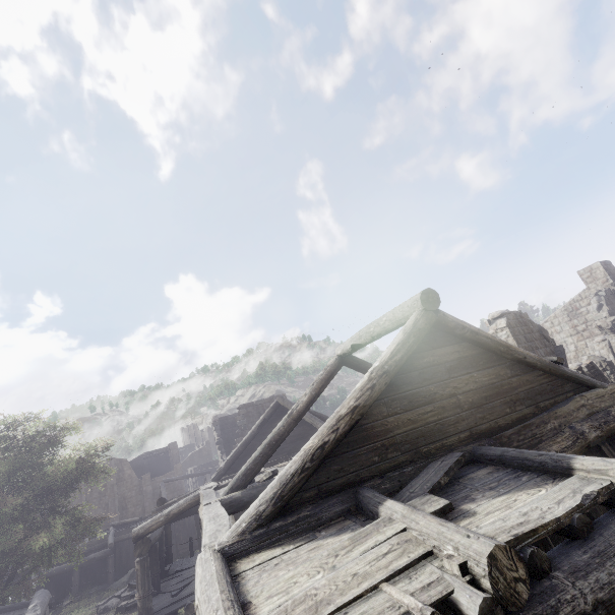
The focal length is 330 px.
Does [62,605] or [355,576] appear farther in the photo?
[62,605]

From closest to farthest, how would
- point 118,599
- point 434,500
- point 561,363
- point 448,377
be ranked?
point 434,500 → point 448,377 → point 561,363 → point 118,599

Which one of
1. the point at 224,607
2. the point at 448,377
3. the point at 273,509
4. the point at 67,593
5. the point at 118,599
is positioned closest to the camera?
the point at 224,607

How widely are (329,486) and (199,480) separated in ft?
246

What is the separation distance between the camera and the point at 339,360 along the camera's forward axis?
10509 mm

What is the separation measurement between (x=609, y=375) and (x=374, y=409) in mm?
14993

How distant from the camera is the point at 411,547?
3.29 metres

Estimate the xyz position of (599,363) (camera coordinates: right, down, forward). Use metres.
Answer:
(12.88, 2.54, 14.51)

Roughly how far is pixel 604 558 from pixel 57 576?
1452 inches

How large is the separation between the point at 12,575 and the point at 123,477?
43.5 m

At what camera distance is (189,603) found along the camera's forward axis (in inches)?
412

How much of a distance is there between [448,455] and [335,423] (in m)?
1.84

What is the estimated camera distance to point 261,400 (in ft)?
89.3

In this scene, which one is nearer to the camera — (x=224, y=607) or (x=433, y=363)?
(x=224, y=607)

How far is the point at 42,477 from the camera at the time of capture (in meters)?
16.6

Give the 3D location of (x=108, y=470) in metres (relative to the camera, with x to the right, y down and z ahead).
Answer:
(-12.48, 10.29, 20.07)

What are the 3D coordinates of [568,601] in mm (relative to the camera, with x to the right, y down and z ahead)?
(2173, 2456, 2705)

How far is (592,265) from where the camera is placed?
20.5 m

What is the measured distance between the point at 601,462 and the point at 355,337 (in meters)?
5.73

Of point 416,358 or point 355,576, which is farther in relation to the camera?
point 416,358

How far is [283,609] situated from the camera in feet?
9.46

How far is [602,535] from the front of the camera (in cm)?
324

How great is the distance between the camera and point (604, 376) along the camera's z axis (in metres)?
13.3
